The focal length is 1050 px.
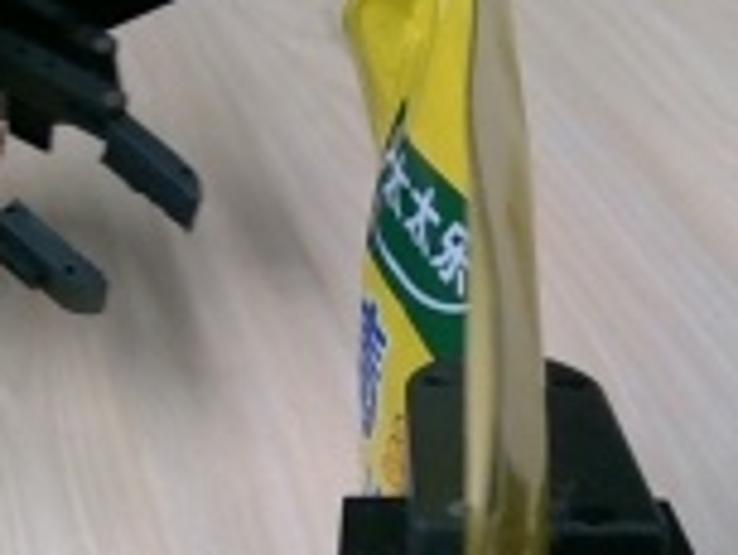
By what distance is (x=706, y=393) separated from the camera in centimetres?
33.1

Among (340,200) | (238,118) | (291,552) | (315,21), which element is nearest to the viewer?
(291,552)

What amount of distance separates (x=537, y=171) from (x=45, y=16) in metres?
0.189

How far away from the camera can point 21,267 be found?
33.0 cm

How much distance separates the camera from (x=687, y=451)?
31.9cm

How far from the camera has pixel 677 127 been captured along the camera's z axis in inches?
16.26

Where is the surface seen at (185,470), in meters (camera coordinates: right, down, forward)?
(-0.063, 0.067, 0.361)

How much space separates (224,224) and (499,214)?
1.186 ft

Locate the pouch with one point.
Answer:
(446,190)

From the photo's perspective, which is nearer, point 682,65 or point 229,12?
point 682,65

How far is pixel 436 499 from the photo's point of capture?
0.080 m

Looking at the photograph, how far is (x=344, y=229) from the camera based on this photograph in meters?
0.421

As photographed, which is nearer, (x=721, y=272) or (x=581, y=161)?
(x=721, y=272)

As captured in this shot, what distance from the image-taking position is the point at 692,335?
0.347 m

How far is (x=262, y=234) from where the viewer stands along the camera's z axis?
0.432m

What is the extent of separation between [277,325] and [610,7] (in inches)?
8.35

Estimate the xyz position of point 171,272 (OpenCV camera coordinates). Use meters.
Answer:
(-0.080, -0.001, 0.430)

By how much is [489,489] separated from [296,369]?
306 millimetres
